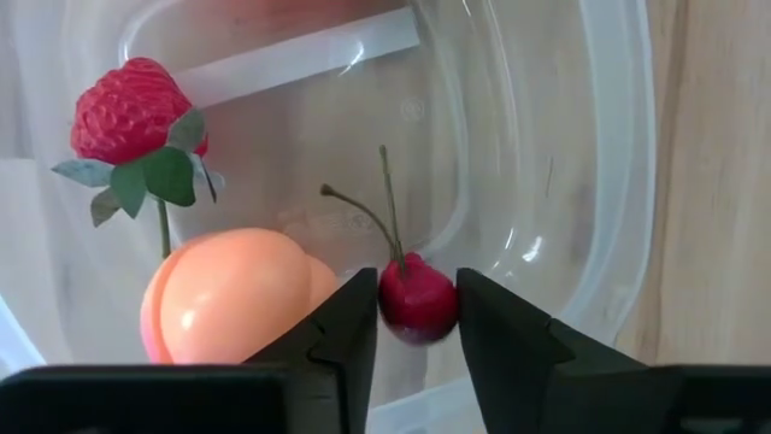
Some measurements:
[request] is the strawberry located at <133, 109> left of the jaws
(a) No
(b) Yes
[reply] b
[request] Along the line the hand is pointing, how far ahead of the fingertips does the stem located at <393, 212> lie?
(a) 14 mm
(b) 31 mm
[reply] b
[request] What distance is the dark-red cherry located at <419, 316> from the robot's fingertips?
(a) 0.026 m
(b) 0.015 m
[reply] b
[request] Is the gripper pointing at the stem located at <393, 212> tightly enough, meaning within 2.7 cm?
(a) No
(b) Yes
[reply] b
